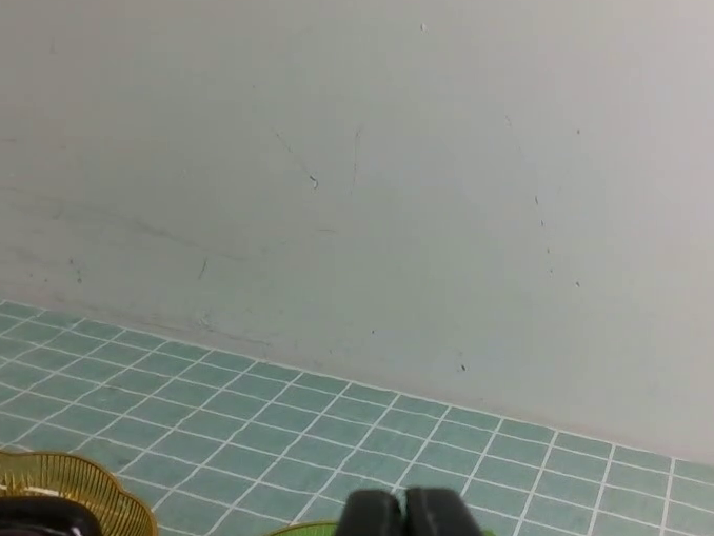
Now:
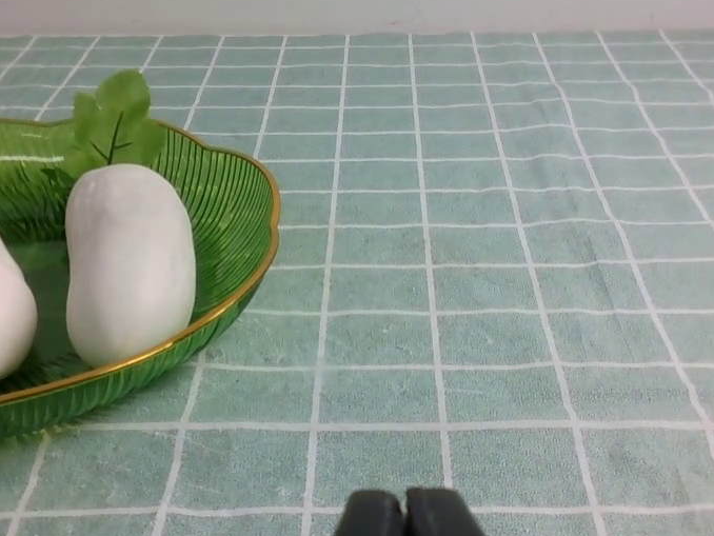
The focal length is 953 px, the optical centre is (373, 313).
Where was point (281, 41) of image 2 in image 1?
[609, 451]
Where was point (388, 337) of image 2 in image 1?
out of view
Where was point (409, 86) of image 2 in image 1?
out of view
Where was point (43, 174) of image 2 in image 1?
out of view
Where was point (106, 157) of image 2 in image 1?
out of view
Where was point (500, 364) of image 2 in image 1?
out of view
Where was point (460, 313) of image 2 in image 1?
out of view
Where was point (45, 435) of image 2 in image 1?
out of view
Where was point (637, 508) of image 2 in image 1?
out of view
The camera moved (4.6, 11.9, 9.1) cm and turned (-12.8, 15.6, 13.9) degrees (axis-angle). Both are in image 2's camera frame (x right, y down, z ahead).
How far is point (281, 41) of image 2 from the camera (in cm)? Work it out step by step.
In image 1: (609, 451)
Lens distortion: small
Corrected for the turn = (609, 451) rotated by (12.8, -15.6, -13.9) degrees = (346, 209)
Shift in y = 209 - 41 = 168 px
Pixels from centre = 209 - 313 = -104 px
Depth = (focal length * move down - pixels from centre * move ahead) / shift = (953 * 11.9 - (-104) * 9.1) / 168 = (11340.7 - (-946.4)) / 168 = 12287.1 / 168 = 73.1 cm
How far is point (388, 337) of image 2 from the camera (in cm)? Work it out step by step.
In image 1: out of view, so can't triangulate
Depth by eye: about 40.3 cm
